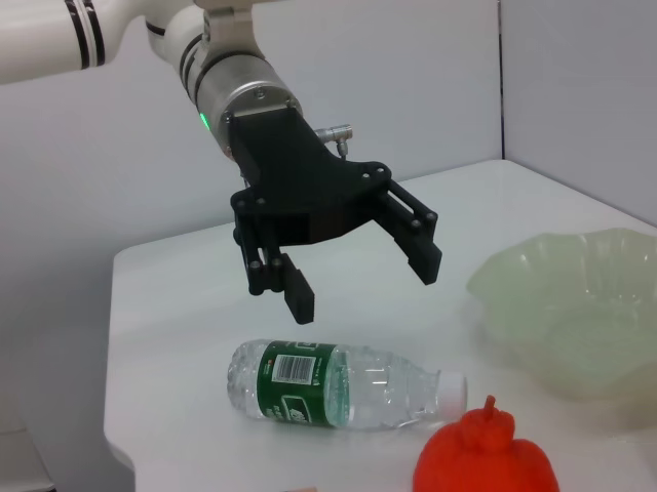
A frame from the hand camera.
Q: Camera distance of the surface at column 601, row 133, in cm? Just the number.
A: 74.5
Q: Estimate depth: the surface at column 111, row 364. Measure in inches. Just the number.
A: 23.7
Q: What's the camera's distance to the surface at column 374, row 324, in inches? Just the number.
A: 23.6
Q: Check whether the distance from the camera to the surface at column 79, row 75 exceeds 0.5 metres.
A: yep
